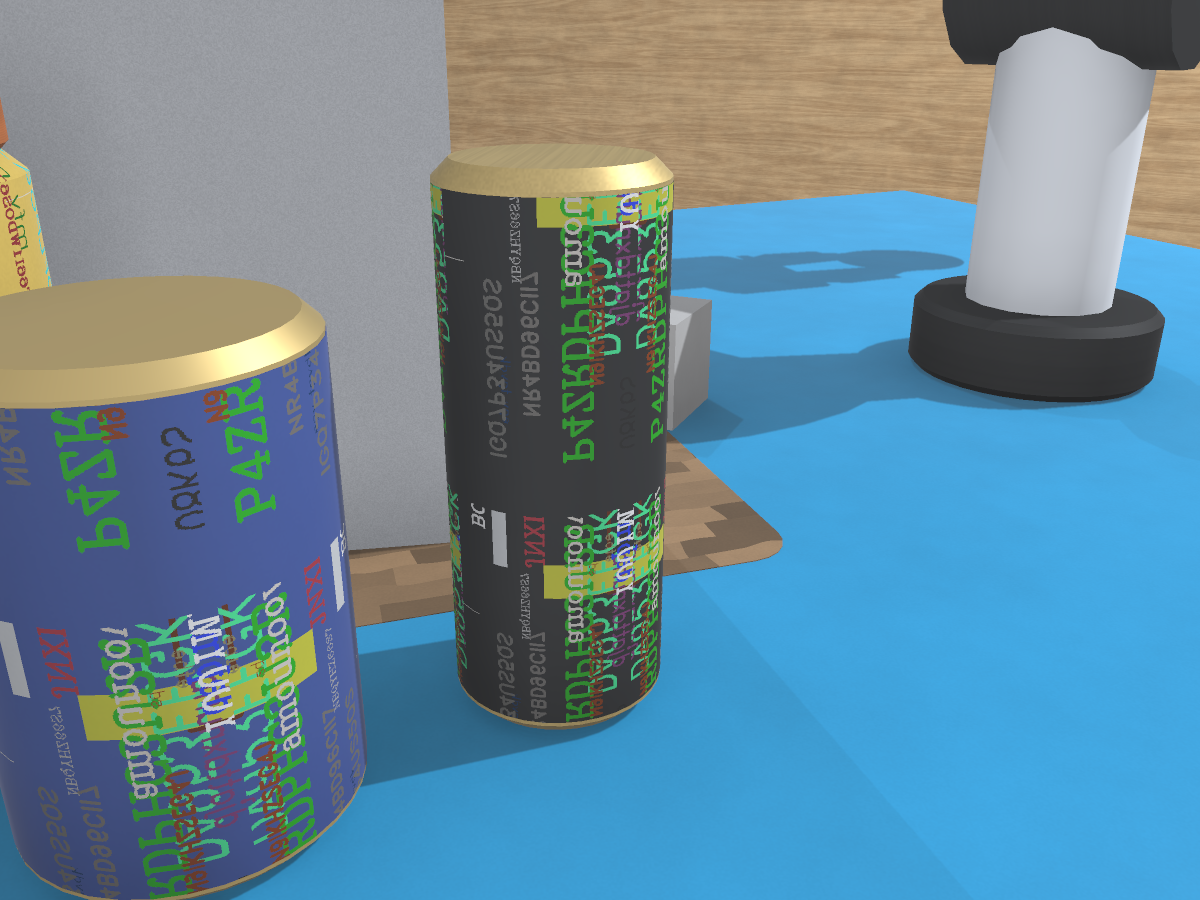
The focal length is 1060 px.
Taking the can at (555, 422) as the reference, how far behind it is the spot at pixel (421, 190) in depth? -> 0.083 m
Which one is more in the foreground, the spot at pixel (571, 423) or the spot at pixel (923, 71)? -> the spot at pixel (571, 423)
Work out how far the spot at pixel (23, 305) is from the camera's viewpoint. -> 0.204 m
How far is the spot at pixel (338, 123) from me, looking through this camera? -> 0.297 m
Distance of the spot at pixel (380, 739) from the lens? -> 0.256 m
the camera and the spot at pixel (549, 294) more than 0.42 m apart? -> no
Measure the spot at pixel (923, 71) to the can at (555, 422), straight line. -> 3.022 m
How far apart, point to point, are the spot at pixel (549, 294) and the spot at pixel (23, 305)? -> 0.101 m
